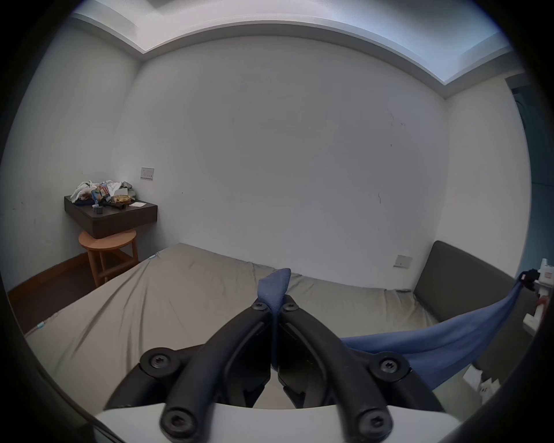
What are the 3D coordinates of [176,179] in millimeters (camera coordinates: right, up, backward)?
(-750, 318, -1055)

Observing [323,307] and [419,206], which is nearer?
[323,307]

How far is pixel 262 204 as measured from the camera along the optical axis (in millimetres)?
1031

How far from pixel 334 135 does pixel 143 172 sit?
5.007 ft

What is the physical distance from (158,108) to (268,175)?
1.20 m

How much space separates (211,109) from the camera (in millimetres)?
932

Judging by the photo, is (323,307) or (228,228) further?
(228,228)

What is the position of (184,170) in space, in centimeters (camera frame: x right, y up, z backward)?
(-67.6, 37.9, -103.6)

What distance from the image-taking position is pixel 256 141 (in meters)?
0.96

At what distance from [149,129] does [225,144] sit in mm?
811

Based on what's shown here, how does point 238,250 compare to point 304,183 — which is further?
point 238,250

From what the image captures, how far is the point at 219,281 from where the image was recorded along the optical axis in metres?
0.83

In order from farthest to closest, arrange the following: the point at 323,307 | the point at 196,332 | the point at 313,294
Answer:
the point at 313,294 → the point at 323,307 → the point at 196,332

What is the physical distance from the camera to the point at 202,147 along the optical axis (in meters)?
0.99

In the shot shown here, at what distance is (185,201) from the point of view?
1.08 meters

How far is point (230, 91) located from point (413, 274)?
2.01m

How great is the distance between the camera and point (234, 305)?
68.4cm

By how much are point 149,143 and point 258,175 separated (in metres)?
1.03

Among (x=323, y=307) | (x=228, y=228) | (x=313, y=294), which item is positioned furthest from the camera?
(x=228, y=228)

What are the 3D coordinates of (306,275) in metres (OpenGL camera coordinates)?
(0.202, -0.370, -1.093)

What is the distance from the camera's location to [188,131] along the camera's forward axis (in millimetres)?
976

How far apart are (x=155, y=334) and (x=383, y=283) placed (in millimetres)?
1428

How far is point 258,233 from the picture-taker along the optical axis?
1069 millimetres
